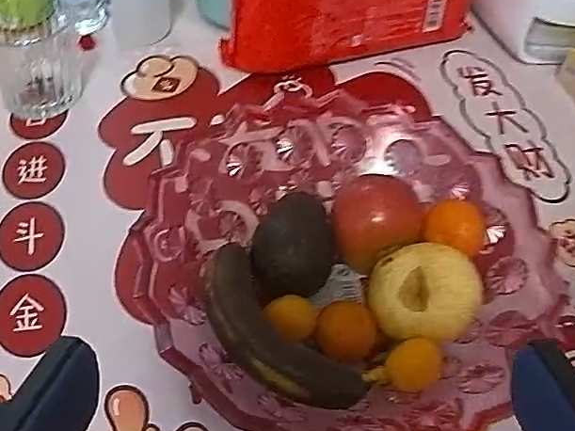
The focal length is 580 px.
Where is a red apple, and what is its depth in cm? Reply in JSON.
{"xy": [376, 212], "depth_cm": 37.8}
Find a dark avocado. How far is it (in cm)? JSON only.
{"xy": [293, 250], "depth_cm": 36.3}
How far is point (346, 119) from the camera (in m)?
0.439
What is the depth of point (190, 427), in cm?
32.7
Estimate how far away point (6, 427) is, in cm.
7.9
